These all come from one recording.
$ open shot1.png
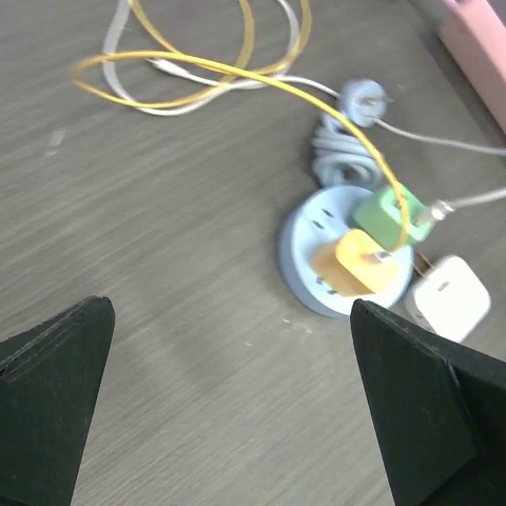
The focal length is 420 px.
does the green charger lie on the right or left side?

right

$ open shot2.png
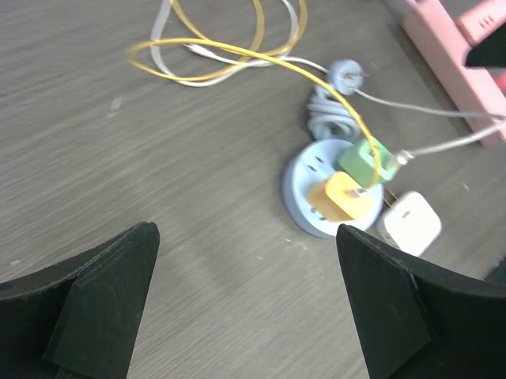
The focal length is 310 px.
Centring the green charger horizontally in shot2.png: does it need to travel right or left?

left

